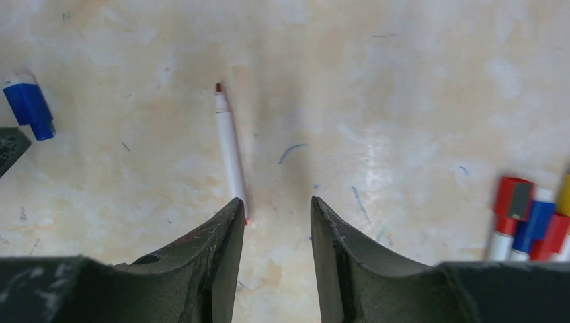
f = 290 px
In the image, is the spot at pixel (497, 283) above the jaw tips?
No.
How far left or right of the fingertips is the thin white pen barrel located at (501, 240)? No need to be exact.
It comes to 5 inches right.
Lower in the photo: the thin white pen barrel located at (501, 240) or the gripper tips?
In the photo, the thin white pen barrel located at (501, 240) appears lower than the gripper tips.
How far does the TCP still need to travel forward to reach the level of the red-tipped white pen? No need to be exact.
Close to 2 inches.
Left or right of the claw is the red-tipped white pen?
Left, judging by the image.
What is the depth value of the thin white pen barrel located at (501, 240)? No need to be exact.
Looks like 7 inches.
